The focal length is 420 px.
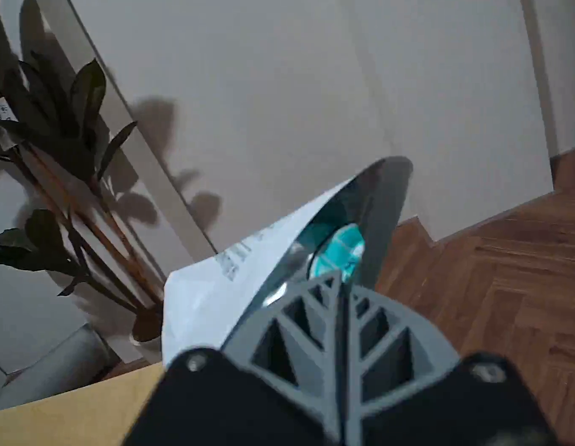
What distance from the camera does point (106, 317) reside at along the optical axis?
5.164ft

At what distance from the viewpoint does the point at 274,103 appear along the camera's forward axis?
139.2cm

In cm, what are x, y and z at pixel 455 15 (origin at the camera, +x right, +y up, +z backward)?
(48.1, 59.7, -107.8)

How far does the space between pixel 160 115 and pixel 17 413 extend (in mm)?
1165

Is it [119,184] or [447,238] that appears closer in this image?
[119,184]

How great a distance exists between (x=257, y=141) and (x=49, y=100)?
0.653 m

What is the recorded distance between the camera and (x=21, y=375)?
1476mm

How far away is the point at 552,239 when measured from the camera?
47.43 inches

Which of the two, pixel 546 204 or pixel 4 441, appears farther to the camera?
pixel 546 204

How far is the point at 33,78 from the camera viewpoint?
3.525 ft

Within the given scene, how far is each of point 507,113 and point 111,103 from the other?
1291 millimetres

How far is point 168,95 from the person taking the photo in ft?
4.508

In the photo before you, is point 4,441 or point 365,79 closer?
point 4,441

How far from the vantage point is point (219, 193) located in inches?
61.52

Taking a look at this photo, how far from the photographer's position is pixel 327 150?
1.483 m

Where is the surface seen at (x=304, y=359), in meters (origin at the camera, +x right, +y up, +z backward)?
(0.003, -0.029, -0.089)

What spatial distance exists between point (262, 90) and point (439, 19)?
2.023 feet
